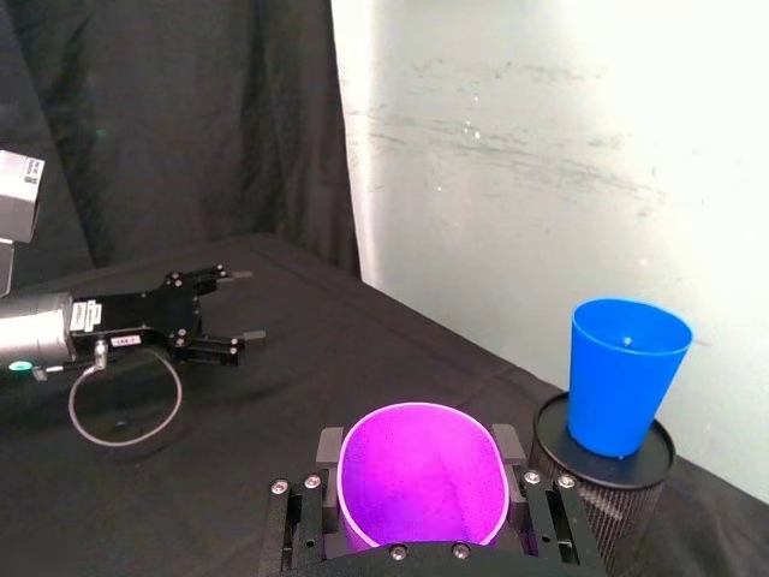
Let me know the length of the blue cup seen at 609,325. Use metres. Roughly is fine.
0.10

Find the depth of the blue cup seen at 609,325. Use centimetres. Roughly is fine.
30

